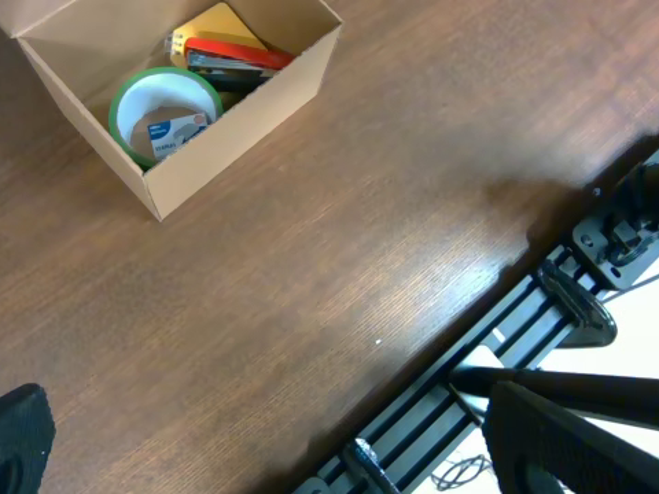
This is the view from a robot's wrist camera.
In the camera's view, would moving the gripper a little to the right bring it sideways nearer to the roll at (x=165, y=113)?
no
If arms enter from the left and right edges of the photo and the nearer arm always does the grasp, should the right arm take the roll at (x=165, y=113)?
no
